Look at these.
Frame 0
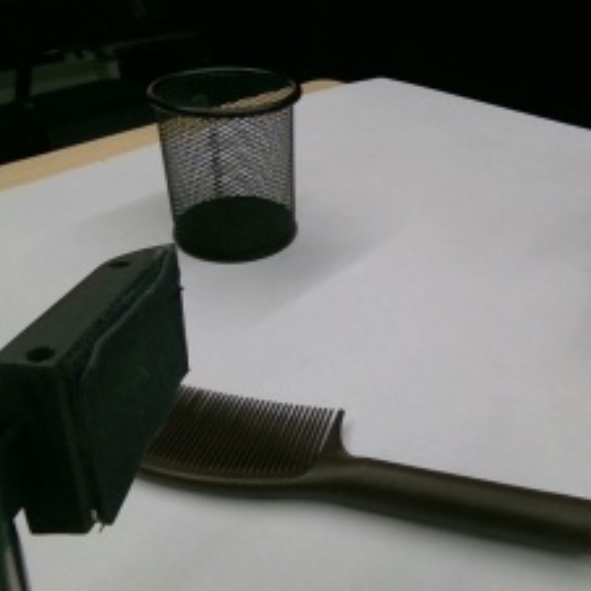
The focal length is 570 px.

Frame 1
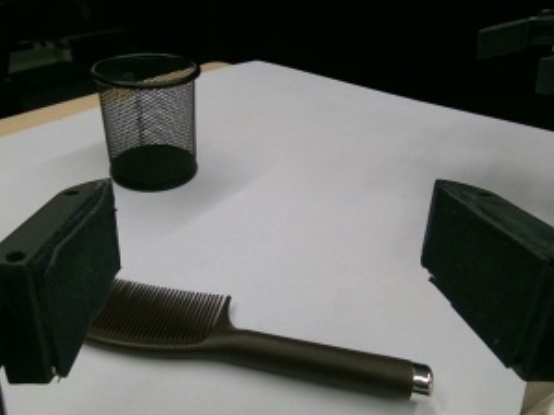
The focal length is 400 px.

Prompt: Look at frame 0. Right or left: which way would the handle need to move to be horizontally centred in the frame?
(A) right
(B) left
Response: (B)

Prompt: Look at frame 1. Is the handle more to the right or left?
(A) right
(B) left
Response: (A)

